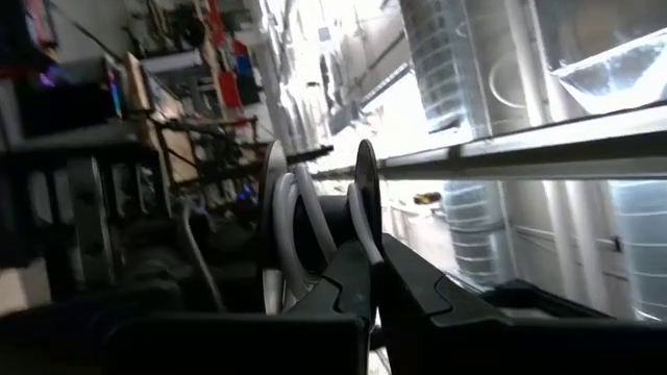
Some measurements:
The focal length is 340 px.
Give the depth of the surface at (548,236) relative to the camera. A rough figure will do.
224 centimetres

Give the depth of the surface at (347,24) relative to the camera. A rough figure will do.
448 centimetres

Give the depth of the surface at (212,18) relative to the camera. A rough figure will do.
446 centimetres

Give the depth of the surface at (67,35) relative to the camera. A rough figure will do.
282 centimetres

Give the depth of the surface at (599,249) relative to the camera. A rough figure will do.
185 centimetres

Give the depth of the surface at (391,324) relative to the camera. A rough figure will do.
8 centimetres

